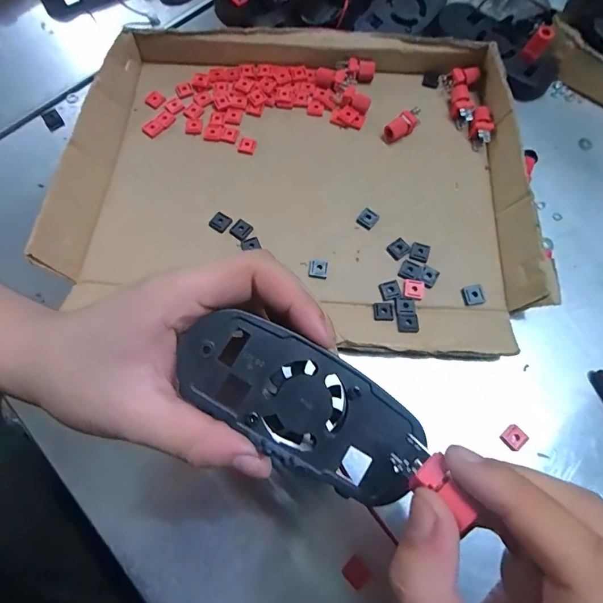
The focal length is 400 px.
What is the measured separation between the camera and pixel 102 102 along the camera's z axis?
0.312 m

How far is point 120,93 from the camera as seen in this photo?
1.074ft

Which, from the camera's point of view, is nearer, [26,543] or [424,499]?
[424,499]

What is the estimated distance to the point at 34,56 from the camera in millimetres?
363

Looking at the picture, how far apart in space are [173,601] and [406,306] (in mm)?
231

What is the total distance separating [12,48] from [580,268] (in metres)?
0.531

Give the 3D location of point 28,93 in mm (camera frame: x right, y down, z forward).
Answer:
(-235, -179, 344)

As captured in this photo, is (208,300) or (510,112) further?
(510,112)

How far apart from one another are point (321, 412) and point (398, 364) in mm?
129

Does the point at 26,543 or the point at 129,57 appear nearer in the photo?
the point at 129,57

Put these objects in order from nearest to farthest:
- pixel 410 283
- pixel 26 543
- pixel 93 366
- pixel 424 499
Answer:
1. pixel 424 499
2. pixel 93 366
3. pixel 410 283
4. pixel 26 543

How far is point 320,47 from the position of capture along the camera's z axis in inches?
13.40

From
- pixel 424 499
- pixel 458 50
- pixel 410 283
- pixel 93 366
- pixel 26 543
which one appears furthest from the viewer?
pixel 26 543

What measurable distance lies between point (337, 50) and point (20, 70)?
283mm

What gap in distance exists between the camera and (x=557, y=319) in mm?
290

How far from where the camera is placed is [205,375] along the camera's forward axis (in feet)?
0.552

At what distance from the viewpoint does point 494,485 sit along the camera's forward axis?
12.6cm

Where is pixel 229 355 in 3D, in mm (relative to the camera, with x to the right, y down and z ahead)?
(-31, 23, 170)

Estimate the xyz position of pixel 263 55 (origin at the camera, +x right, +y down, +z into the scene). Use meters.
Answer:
(-0.033, -0.214, 0.348)

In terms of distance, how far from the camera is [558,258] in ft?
0.993

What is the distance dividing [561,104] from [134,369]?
0.406m

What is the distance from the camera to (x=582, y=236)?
0.309 m
